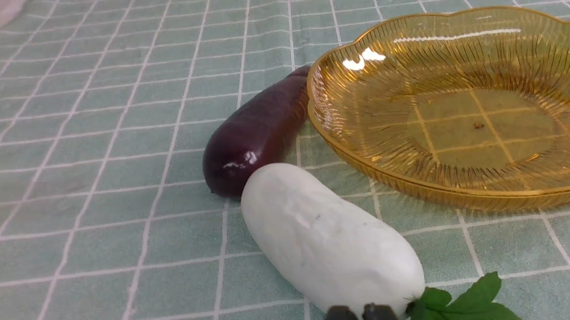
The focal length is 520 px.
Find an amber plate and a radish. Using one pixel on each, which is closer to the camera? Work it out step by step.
Amber plate: pixel (504, 109), depth: about 39.8 cm
Radish: pixel (336, 252), depth: about 23.0 cm
Comparison: 23.0 < 39.8
Closer: radish
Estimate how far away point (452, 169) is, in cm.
34.8
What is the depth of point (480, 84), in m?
0.427
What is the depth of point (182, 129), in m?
0.413
